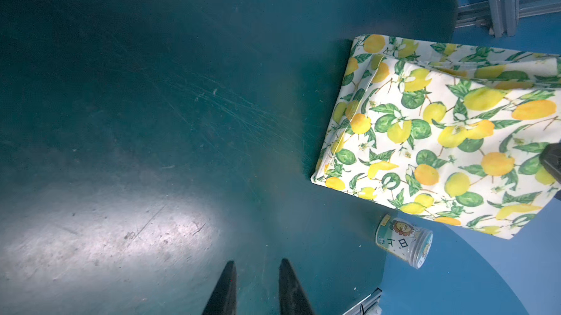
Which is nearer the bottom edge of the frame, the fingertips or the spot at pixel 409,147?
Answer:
The fingertips
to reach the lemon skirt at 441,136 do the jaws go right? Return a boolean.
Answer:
True
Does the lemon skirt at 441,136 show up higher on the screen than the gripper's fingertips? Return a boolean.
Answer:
True
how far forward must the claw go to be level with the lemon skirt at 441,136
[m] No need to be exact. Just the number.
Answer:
0.13
